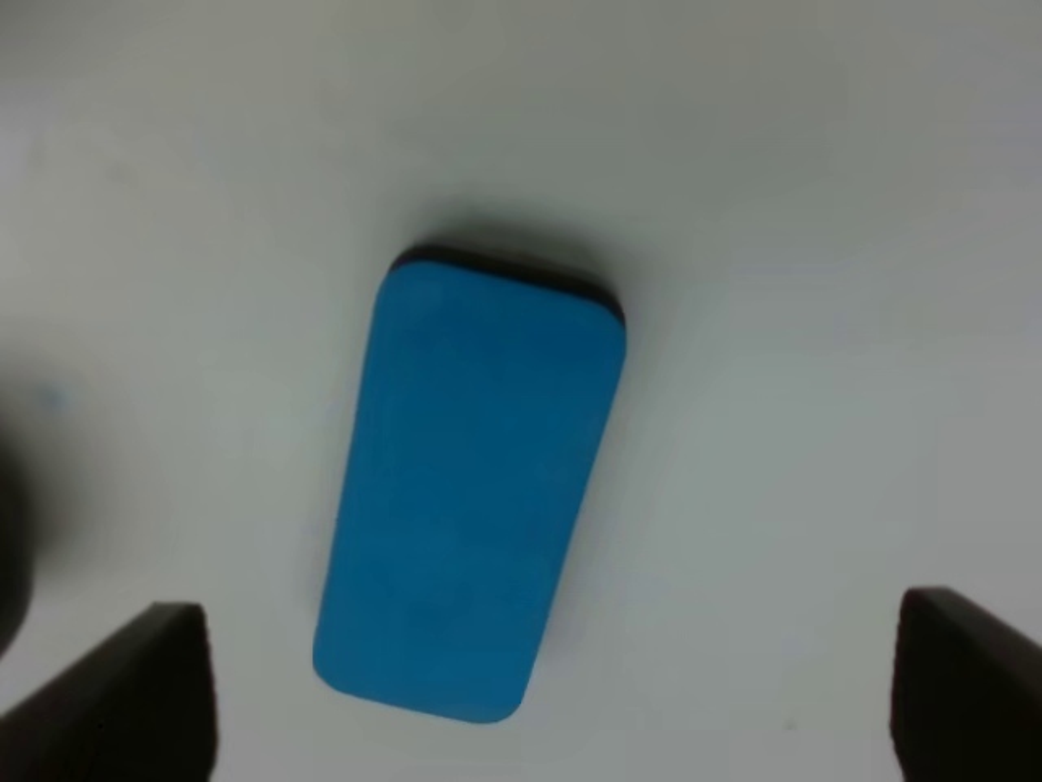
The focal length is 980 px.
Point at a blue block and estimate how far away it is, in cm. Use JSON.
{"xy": [494, 359], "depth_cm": 21.1}
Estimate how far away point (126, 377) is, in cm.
22.7
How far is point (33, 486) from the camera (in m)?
0.238
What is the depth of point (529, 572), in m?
0.230
